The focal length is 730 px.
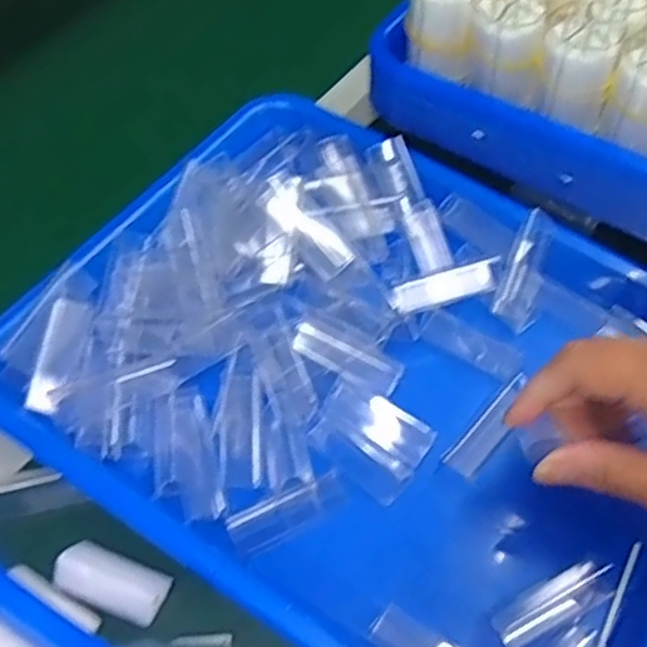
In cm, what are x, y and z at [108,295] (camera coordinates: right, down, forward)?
(-10.3, -1.3, 36.9)

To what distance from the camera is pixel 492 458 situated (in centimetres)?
33.5

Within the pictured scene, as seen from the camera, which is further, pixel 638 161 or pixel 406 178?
pixel 406 178

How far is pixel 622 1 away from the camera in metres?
0.38

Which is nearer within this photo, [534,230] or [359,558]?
[359,558]

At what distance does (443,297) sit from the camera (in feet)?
1.26

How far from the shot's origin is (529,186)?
15.99 inches

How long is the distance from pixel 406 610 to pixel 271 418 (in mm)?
107

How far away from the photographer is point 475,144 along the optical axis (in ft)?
1.34

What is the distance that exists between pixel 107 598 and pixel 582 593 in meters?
0.20

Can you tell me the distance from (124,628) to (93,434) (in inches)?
3.45

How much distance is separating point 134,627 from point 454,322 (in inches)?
8.19

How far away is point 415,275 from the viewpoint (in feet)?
1.29

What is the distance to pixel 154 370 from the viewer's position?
35.4 cm

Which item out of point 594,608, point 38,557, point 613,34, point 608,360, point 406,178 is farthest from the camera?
point 406,178

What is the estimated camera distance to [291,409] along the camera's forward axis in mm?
347

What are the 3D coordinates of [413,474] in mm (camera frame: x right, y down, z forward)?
(42, 70, 334)

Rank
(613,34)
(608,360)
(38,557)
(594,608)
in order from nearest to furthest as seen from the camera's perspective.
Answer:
(608,360), (594,608), (38,557), (613,34)

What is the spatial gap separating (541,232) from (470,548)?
17.1 cm

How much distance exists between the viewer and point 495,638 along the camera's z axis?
293mm

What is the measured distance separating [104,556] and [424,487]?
143mm

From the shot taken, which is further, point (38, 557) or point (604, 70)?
point (604, 70)

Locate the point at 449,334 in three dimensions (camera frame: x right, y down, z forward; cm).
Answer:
(6.5, 0.6, 37.6)
